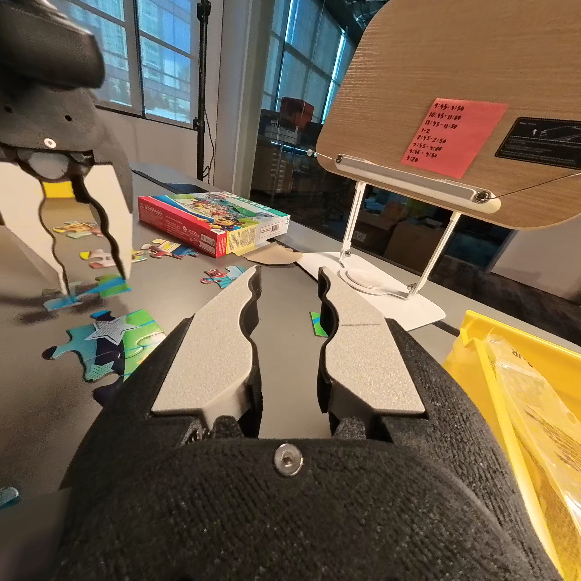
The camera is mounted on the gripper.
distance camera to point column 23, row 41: 4.2 in
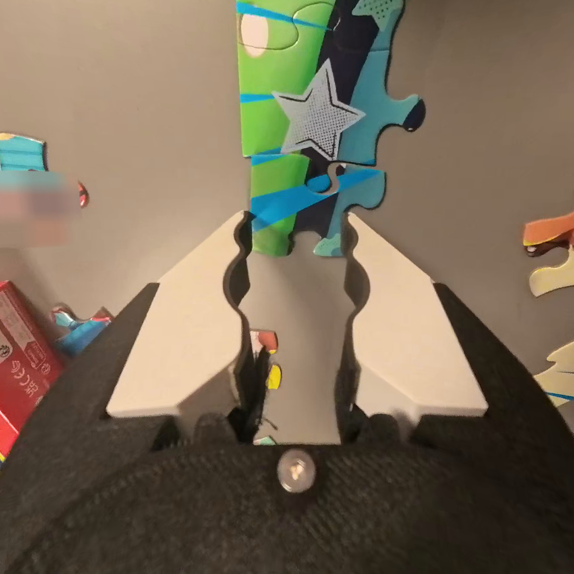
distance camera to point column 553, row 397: 8.0 in
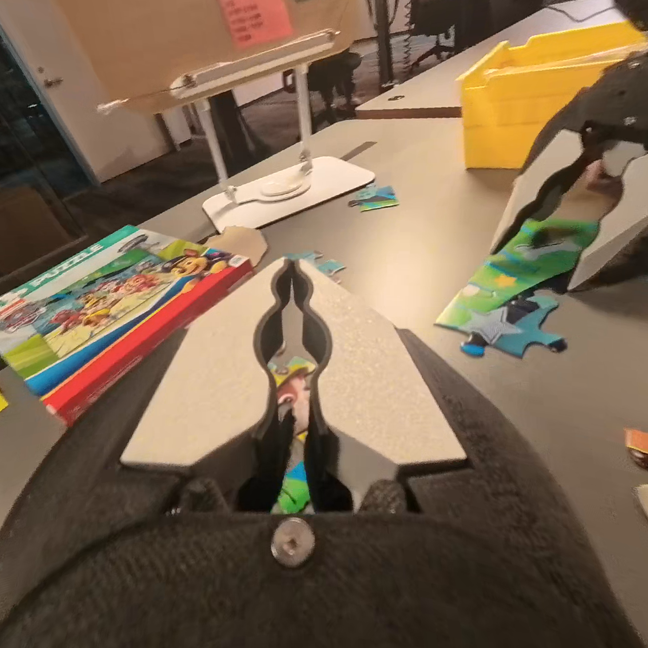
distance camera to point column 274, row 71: 15.7 in
